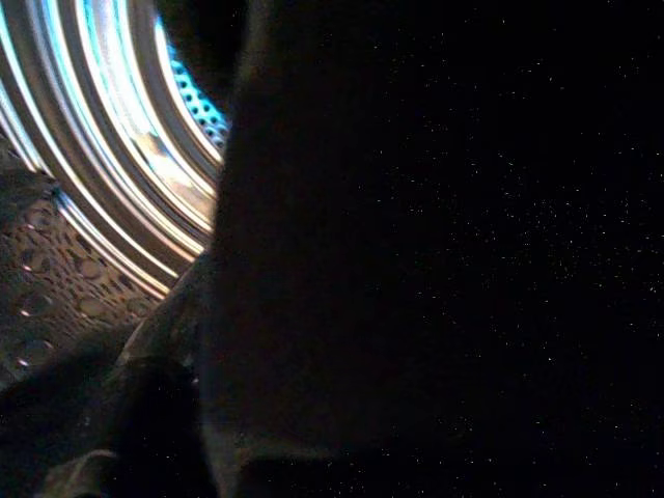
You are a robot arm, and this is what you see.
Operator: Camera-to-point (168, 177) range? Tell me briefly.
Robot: 0.421 m, roughly.
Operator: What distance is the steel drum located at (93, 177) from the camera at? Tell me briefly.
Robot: Maybe 0.401 m.
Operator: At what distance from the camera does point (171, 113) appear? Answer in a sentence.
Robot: Its depth is about 0.411 m.
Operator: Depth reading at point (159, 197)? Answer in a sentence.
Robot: It's 0.421 m away.
